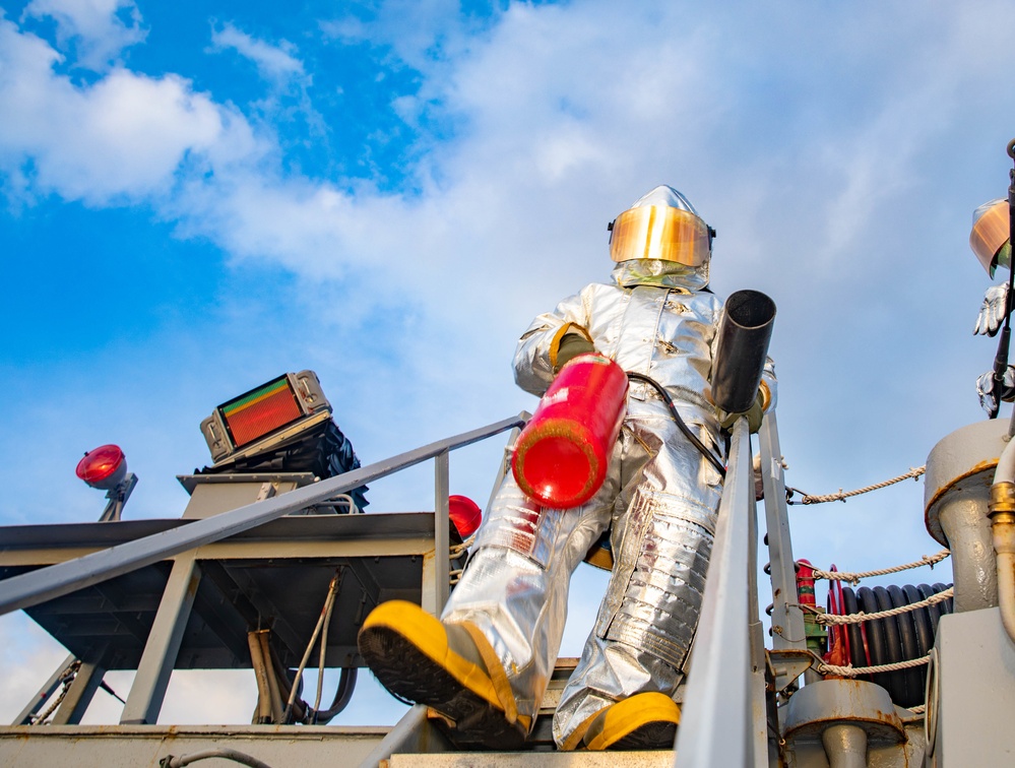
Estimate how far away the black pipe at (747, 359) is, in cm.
264.5
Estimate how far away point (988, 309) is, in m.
3.81
